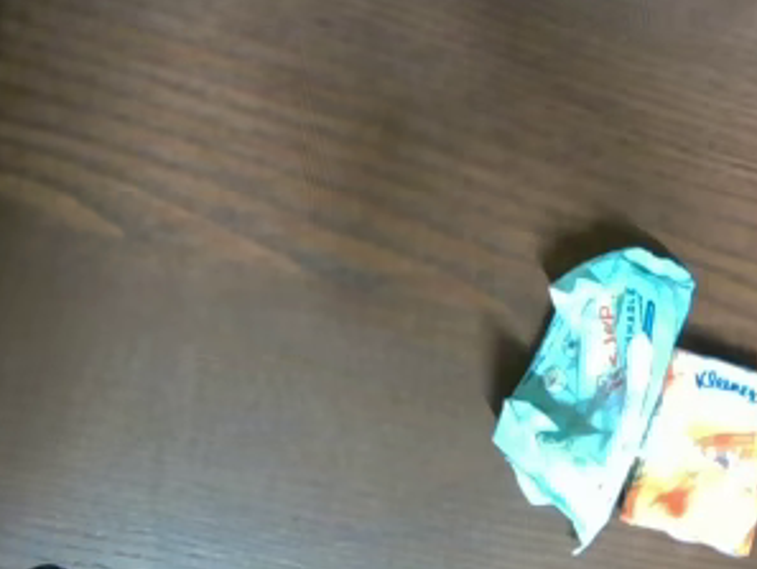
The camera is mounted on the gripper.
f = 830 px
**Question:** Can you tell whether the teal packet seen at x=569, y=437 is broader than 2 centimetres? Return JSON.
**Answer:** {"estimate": true}

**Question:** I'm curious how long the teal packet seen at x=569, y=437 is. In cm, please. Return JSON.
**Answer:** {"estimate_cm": 10.7}

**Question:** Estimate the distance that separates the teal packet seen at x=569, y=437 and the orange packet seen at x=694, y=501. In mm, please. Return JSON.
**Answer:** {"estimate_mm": 60}

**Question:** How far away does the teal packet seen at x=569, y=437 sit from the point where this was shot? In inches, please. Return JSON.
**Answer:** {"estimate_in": 12.1}

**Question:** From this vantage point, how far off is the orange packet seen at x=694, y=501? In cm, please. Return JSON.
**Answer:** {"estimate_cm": 32.4}

